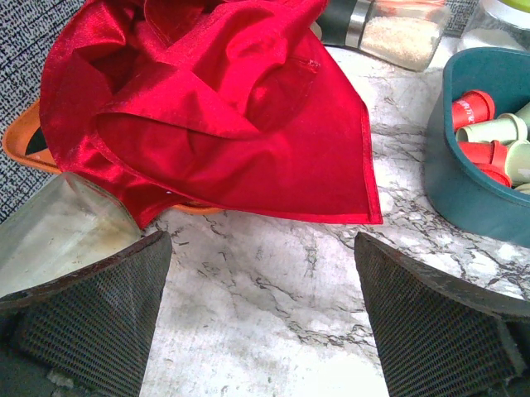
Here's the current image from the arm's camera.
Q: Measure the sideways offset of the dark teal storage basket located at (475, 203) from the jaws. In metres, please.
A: Right by 0.143 m.
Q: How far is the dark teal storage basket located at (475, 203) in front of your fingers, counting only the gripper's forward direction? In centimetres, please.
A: Around 5.0 cm.
